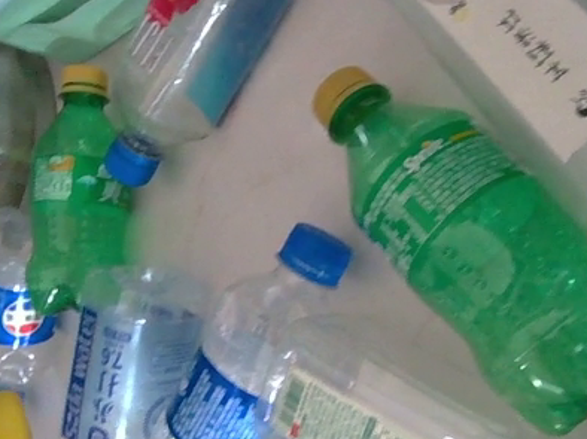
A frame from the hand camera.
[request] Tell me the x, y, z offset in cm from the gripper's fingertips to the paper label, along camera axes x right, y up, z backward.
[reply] (6.2, 8.6, -9.3)
